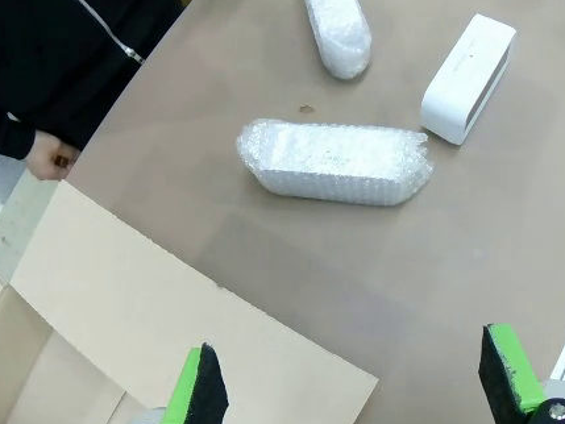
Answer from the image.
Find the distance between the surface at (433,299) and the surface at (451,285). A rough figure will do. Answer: 2 cm
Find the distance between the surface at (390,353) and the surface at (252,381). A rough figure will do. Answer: 15 cm
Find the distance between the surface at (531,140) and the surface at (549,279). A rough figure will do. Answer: 15 cm
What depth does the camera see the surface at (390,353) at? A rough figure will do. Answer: 43 cm
